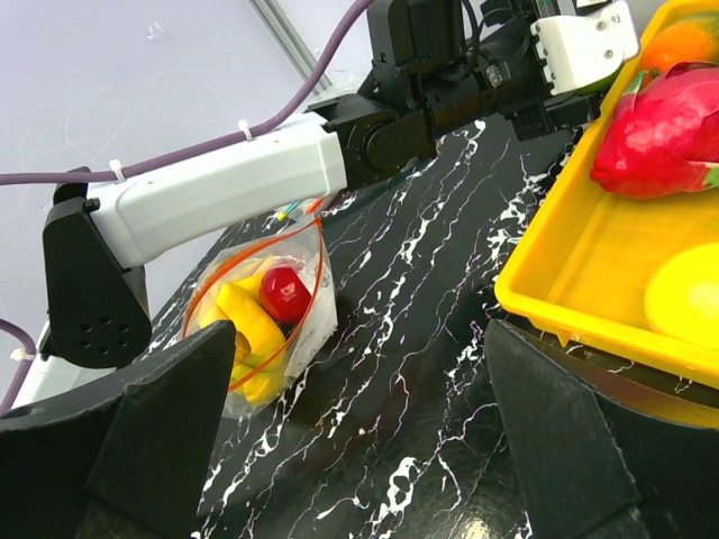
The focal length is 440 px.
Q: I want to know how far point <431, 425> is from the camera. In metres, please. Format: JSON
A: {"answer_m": 0.367}
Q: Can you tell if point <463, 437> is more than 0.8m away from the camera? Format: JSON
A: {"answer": false}
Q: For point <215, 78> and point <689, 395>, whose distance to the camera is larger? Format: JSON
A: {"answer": "point <215, 78>"}
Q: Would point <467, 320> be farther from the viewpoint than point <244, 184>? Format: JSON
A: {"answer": true}
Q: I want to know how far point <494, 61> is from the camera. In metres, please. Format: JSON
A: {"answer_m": 0.360}
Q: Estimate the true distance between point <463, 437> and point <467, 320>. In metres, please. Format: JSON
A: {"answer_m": 0.107}
